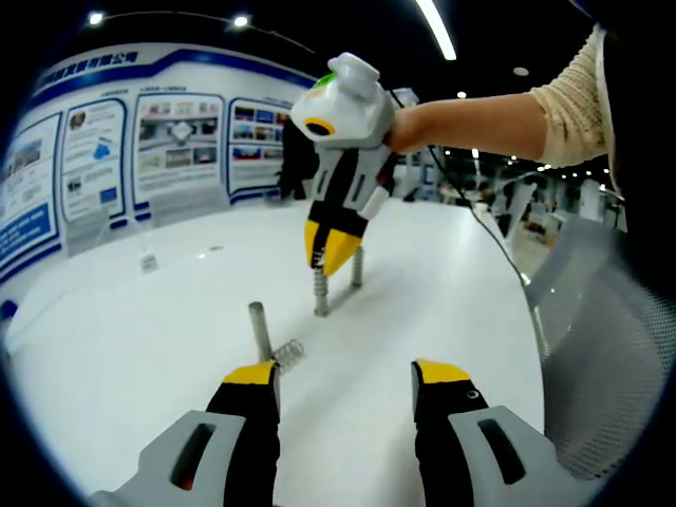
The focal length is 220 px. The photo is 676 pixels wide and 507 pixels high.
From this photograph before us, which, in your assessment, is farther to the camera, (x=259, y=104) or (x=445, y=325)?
(x=259, y=104)

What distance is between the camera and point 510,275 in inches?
14.07

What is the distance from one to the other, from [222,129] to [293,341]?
2376 millimetres

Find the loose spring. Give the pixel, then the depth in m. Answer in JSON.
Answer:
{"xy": [287, 353], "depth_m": 0.185}

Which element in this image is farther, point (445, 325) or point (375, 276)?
point (375, 276)

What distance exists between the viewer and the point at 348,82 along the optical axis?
133mm

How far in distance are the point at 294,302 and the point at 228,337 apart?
0.096 m

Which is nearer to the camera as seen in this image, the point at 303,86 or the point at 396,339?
the point at 396,339

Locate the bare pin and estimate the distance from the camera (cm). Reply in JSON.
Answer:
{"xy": [259, 330], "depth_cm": 16.1}

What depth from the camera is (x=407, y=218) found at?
33.95 inches

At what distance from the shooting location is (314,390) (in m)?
0.152

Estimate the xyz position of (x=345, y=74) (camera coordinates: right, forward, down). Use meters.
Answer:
(0.003, 0.130, -0.143)

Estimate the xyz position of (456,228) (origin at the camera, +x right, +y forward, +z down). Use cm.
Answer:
(40.9, 71.6, -10.9)

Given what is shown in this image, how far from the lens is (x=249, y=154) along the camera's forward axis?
83.12 inches

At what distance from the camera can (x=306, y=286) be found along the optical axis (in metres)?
0.313

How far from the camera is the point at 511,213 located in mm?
987

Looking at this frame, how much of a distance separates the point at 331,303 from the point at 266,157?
2518mm

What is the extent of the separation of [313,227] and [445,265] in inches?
11.36

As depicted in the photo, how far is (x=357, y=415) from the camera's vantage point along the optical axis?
131mm
